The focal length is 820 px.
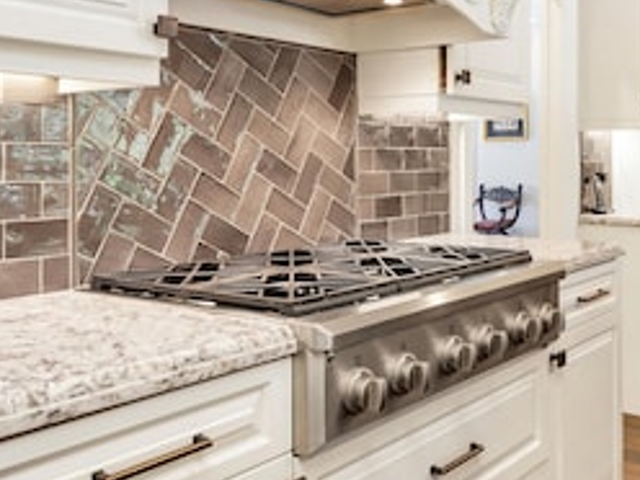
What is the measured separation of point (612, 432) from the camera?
2.59 m

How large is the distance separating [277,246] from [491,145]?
1.89 meters

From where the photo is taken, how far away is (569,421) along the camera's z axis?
2.32 m

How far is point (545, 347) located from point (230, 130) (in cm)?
100

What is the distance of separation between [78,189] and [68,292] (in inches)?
8.7

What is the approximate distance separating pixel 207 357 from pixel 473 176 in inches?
80.7

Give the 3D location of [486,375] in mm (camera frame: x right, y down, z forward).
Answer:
(401, 317, 1942)

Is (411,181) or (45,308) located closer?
(45,308)

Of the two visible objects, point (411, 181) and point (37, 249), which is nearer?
point (37, 249)

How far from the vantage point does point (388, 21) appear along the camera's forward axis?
231 cm

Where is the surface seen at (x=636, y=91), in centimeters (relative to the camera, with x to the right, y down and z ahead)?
(150, -70, 369)

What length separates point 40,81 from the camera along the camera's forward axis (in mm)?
1772

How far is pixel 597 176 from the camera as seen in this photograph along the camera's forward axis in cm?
409

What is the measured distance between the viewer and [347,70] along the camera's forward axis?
250 cm

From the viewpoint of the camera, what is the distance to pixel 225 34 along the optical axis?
2111mm

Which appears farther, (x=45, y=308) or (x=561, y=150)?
(x=561, y=150)

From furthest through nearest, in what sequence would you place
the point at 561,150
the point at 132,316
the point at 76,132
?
the point at 561,150 > the point at 76,132 > the point at 132,316

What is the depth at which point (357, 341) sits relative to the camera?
4.90ft

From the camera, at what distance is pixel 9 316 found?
1.58 m

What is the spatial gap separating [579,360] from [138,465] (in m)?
1.52

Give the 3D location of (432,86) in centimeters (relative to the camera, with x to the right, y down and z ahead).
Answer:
(34, -46, 237)

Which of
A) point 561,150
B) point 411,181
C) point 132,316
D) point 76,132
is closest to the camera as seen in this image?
point 132,316

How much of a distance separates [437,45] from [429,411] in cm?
105
